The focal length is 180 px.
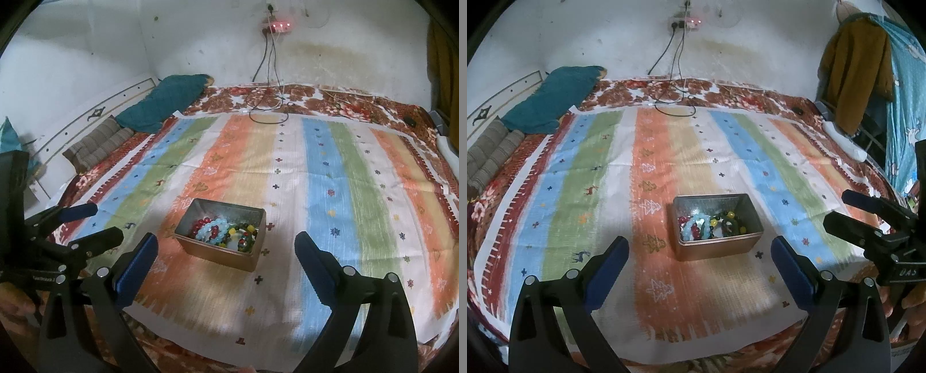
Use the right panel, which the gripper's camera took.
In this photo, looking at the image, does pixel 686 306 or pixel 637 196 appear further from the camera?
pixel 637 196

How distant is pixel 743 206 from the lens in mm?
334

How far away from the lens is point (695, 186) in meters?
0.415

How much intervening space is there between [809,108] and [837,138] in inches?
12.50

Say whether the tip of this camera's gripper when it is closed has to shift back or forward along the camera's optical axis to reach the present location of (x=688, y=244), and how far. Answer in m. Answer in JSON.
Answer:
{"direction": "forward", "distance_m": 0.111}

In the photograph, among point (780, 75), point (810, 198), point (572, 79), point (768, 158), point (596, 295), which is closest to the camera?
point (596, 295)

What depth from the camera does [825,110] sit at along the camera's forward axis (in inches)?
40.32

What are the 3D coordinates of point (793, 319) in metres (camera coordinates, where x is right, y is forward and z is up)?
(0.158, 0.204, -0.219)

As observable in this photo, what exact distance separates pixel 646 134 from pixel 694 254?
42.1 cm

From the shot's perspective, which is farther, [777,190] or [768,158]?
[768,158]

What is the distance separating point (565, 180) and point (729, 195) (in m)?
0.396

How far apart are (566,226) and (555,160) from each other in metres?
0.262

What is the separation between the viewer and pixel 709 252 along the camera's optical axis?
0.894 feet

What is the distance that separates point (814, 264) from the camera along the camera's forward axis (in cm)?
29.7

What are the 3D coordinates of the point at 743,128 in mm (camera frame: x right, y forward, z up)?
(185, 692, 255)

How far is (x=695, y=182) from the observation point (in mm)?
422

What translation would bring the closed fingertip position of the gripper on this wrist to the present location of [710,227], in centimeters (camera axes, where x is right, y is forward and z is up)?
(2.2, 20.2, -3.9)

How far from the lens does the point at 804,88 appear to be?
1.067 meters

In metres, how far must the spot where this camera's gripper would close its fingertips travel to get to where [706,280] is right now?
0.169

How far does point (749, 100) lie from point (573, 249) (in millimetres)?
1077

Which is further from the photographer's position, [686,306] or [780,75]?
[780,75]

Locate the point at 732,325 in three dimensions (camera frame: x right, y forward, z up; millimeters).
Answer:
(49, 201, -200)

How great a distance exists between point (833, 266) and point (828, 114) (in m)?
1.230

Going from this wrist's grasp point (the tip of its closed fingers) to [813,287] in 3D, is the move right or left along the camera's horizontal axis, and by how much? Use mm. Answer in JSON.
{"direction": "right", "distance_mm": 51}

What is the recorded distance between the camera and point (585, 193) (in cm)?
33.9

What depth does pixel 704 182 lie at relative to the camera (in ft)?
1.398

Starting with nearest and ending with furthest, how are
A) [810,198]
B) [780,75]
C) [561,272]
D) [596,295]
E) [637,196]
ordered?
[596,295]
[561,272]
[637,196]
[810,198]
[780,75]
